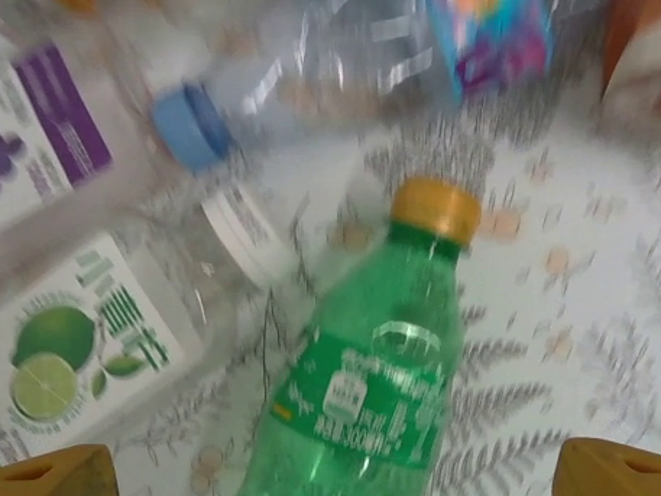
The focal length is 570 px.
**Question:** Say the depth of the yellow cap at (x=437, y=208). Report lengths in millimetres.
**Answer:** 185 mm

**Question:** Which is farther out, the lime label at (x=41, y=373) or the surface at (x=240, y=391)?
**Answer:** the surface at (x=240, y=391)

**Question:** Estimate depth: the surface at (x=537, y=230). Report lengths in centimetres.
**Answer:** 23 cm

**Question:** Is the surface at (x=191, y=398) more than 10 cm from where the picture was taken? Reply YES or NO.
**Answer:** YES

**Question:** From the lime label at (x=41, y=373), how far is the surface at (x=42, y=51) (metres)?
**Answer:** 0.11 m

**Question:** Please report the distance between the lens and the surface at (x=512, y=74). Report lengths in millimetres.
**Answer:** 199 mm

